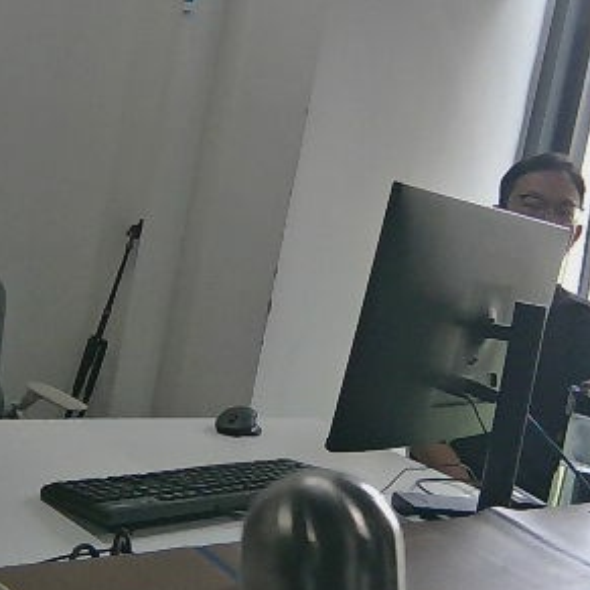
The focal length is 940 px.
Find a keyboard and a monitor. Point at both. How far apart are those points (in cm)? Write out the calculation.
Keyboard: pixel (132, 501), depth: about 110.7 cm
Monitor: pixel (447, 345), depth: about 120.4 cm
Gap in the image plane: about 42.8 cm
Depth gap = 120.4 - 110.7 = 9.7 cm
Distance = sqrt(gap in the image plane^2 + depth gap^2) = sqrt(42.8^2 + 9.7^2) = 43.9 cm
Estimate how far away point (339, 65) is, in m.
2.464
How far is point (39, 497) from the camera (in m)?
1.131
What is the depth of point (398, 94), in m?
2.636
